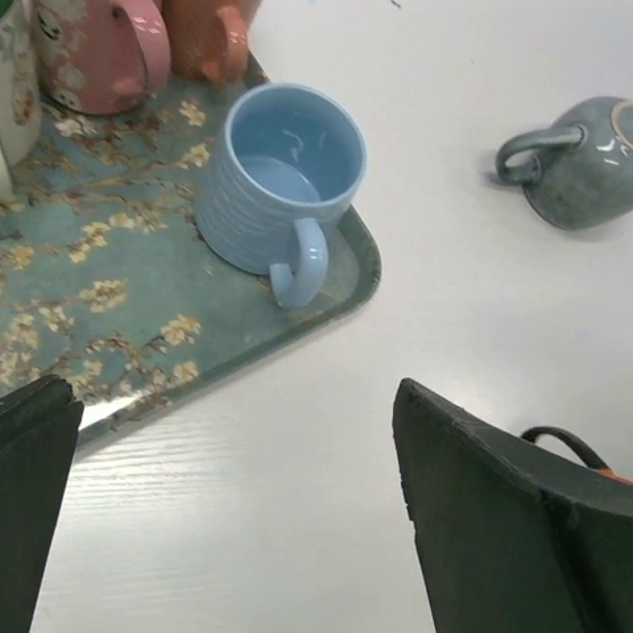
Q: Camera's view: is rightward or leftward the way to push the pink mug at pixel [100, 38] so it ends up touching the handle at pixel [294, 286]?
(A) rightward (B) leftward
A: (A)
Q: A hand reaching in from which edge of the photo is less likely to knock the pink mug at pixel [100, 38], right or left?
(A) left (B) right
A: (B)
